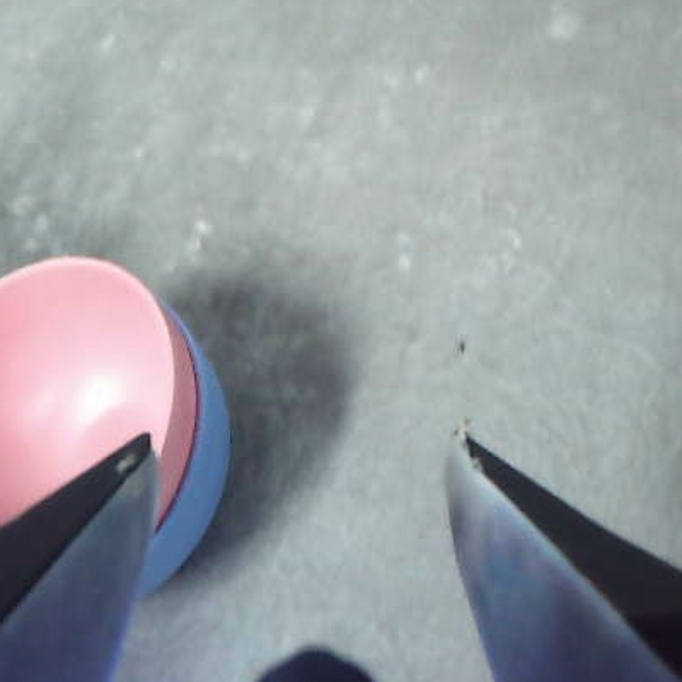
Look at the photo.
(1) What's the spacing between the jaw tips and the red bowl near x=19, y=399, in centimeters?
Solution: roughly 26.6 centimeters
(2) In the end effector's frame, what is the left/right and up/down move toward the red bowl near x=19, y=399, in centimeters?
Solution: 13.3 centimeters to the left, 10.1 centimeters down
